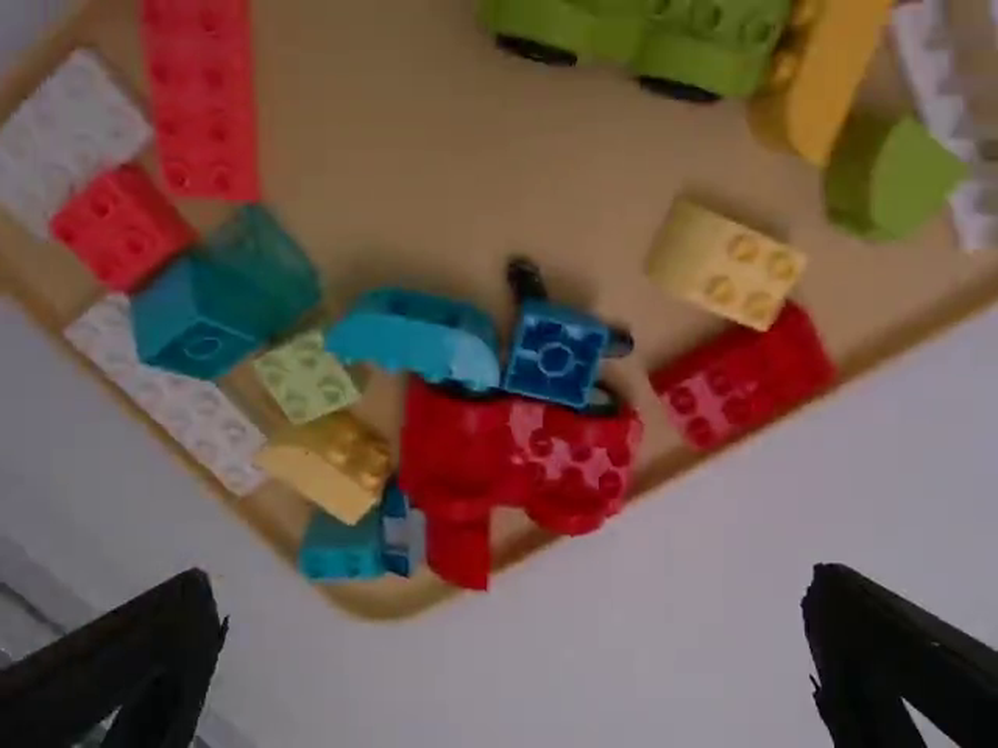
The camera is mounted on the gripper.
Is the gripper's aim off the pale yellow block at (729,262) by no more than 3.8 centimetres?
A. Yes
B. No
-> B.
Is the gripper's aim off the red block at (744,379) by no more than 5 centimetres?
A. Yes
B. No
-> B.
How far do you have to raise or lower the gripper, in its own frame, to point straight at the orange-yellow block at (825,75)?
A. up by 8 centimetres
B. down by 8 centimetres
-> A.
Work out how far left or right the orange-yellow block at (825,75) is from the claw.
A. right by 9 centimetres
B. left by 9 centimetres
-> A.
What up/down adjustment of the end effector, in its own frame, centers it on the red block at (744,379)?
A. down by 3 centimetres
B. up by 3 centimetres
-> A.
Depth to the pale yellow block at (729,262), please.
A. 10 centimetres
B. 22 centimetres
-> B.
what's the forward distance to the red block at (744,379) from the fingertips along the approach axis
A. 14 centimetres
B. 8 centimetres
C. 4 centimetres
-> A.
